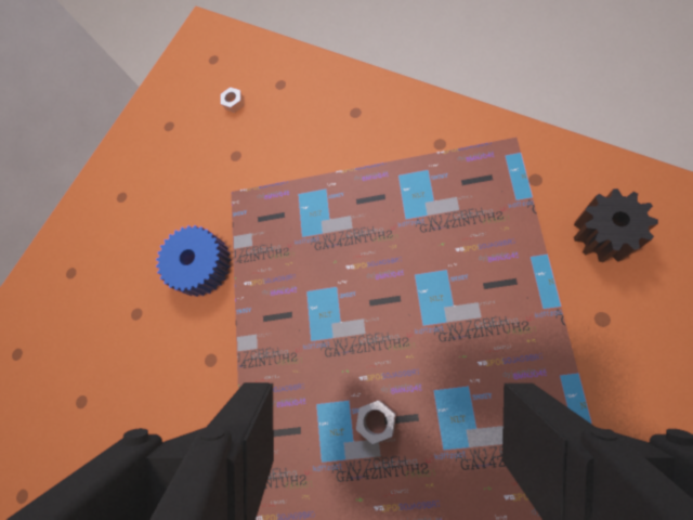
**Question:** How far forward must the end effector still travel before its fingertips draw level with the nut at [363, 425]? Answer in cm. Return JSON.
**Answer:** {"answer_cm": 6.9}

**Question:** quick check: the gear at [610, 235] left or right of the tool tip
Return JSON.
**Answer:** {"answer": "right"}

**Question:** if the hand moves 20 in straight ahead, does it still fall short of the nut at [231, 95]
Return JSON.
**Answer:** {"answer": false}

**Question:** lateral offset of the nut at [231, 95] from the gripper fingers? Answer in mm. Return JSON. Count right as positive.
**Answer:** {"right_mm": -87}

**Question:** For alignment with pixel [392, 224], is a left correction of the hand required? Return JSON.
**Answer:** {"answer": false}

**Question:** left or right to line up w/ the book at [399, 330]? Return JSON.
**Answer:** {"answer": "right"}

